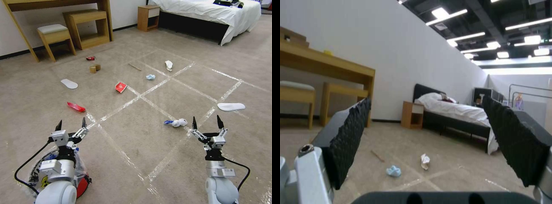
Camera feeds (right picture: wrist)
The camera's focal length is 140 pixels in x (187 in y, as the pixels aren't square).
Query: How much does the blue mask at 394,171 measure along its longest side? Round it. Spell it out.
Result: Five inches
Query: Range to the blue mask at 394,171? Round it. Spell it out.
Result: Forty-two inches
